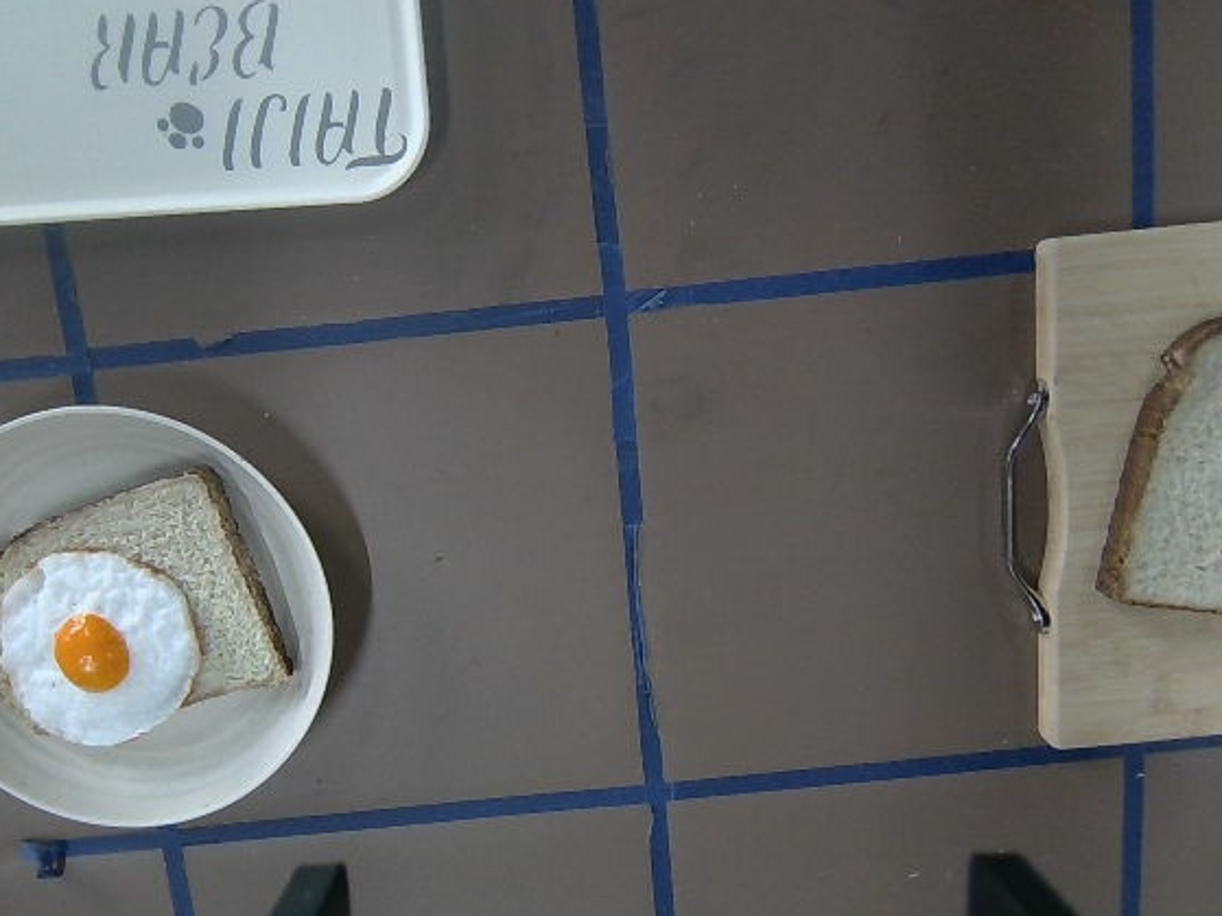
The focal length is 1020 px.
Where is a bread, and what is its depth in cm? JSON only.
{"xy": [1192, 514], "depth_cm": 45.0}
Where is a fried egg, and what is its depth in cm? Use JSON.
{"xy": [99, 641], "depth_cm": 45.6}
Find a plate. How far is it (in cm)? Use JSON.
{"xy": [60, 460], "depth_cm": 45.6}
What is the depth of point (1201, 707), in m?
0.481
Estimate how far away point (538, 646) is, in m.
0.490
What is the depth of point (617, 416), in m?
0.467
